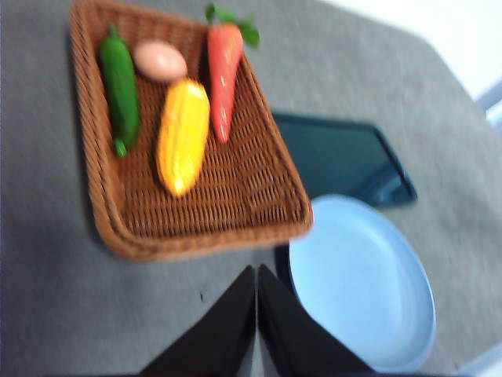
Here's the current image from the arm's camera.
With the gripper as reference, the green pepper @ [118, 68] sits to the left.
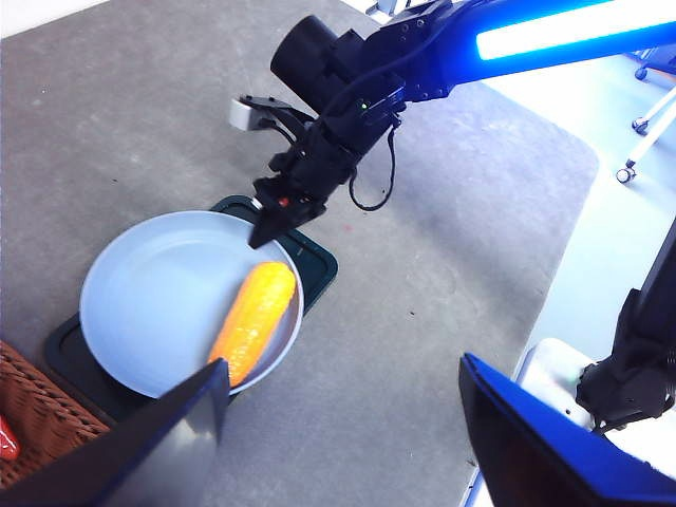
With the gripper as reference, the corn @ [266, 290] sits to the left.
